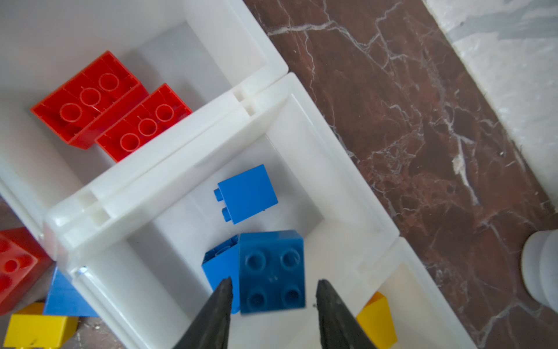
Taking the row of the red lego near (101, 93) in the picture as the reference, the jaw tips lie below it.
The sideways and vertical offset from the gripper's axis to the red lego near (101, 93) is 12.5 centimeters left and 7.2 centimeters up.
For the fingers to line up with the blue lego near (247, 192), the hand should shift 1.7 centimeters left.
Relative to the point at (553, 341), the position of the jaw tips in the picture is higher.
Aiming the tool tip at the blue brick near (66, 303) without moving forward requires 14.2 centimeters left and 4.9 centimeters down.
